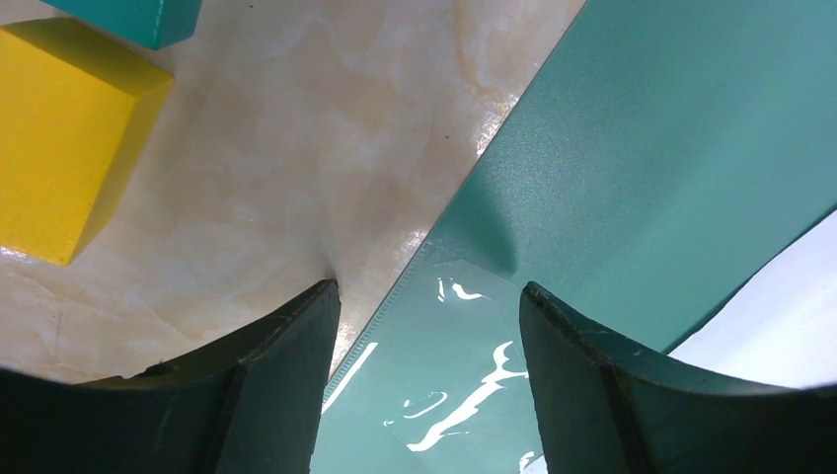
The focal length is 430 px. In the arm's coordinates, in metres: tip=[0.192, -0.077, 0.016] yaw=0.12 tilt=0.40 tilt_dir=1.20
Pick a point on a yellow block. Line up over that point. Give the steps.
Yellow block: at (82, 91)
Where the gripper would land: (421, 279)
Gap right in the picture: about -0.075 m
Gap up in the picture: about 0.073 m
Picture right, in the arm's axes = (cos(yaw), sin(yaw)) = (cos(0.12), sin(0.12)) = (0.993, 0.120)
Picture up, in the arm's axes = (-sin(yaw), cos(yaw)) = (-0.120, 0.993)
Move = gap right * picture right + gap up * picture up = -0.075 * (0.993, 0.120) + 0.073 * (-0.120, 0.993) = (-0.083, 0.063) m
Goal = tip + move = (0.192, -0.077) + (-0.083, 0.063) = (0.109, -0.014) m
Distance to move = sqrt((-0.083)^2 + 0.063^2) = 0.104 m
Lined up before the move (within 0.02 m)? 0.104 >= 0.02, so no
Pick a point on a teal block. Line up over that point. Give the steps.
Teal block: at (152, 22)
Where the gripper would land: (421, 279)
Gap right in the picture: about -0.057 m
Gap up in the picture: about 0.086 m
Picture right, in the arm's axes = (cos(yaw), sin(yaw)) = (cos(0.12), sin(0.12)) = (0.993, 0.120)
Picture up, in the arm's axes = (-sin(yaw), cos(yaw)) = (-0.120, 0.993)
Move = gap right * picture right + gap up * picture up = -0.057 * (0.993, 0.120) + 0.086 * (-0.120, 0.993) = (-0.067, 0.079) m
Goal = tip + move = (0.192, -0.077) + (-0.067, 0.079) = (0.125, 0.002) m
Distance to move = sqrt((-0.067)^2 + 0.079^2) = 0.104 m
Lined up before the move (within 0.02 m)? 0.104 >= 0.02, so no
